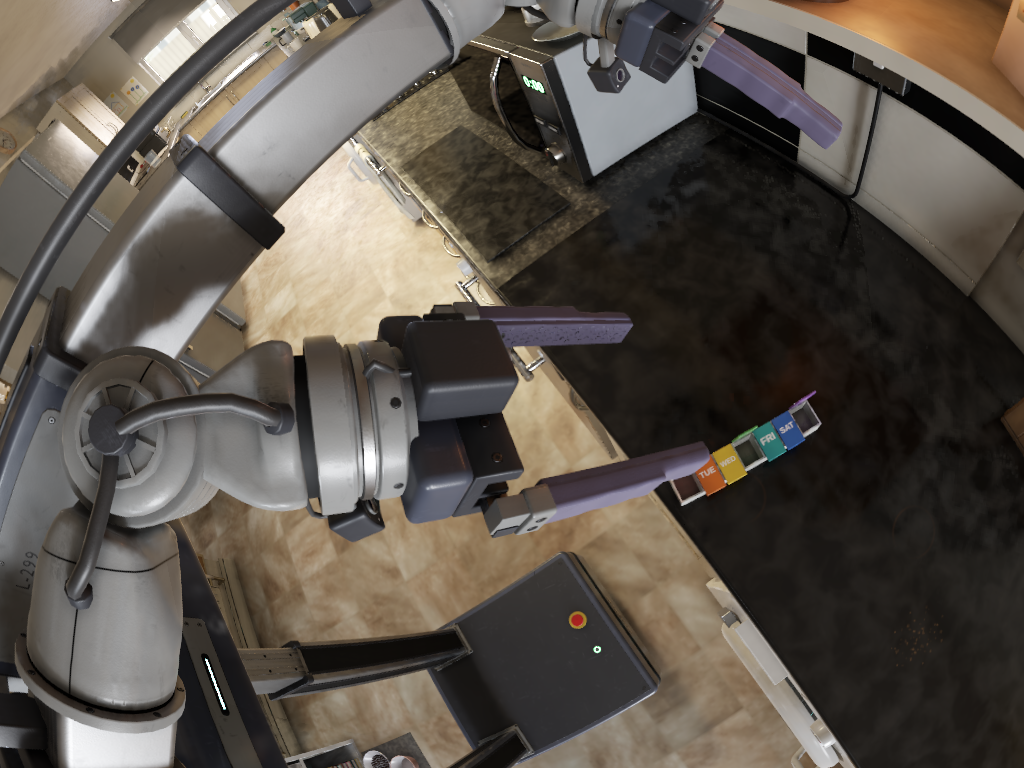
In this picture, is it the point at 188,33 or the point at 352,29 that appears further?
the point at 188,33

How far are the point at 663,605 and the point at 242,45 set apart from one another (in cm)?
590.5

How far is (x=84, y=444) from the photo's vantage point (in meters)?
0.10

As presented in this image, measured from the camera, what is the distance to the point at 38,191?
1257mm

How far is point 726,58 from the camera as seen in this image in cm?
21.2

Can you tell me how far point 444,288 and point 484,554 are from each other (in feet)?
3.99

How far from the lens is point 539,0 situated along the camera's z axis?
0.24 metres

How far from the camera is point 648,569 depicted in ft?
4.37

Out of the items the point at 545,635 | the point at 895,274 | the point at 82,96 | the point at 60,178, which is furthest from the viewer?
the point at 82,96

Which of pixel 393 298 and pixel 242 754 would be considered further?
pixel 393 298

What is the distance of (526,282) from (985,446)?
0.79 m

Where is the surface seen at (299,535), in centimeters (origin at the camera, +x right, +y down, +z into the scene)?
(-95.7, 68.2, 184.5)

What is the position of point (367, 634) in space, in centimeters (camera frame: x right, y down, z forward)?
(-56.3, 97.5, 155.0)

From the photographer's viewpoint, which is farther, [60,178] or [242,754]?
[60,178]

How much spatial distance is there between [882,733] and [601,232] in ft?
2.90

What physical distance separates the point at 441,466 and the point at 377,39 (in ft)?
0.74

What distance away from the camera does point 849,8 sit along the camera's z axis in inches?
8.16

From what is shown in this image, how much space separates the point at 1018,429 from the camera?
36.1cm

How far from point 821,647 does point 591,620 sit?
2.540 ft

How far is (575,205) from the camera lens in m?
0.83

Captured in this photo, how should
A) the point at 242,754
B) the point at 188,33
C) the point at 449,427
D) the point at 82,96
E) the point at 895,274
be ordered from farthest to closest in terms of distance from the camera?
the point at 188,33 → the point at 82,96 → the point at 895,274 → the point at 242,754 → the point at 449,427

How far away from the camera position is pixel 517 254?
829 mm

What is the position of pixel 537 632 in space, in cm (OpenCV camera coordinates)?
(6.9, 67.7, 112.9)
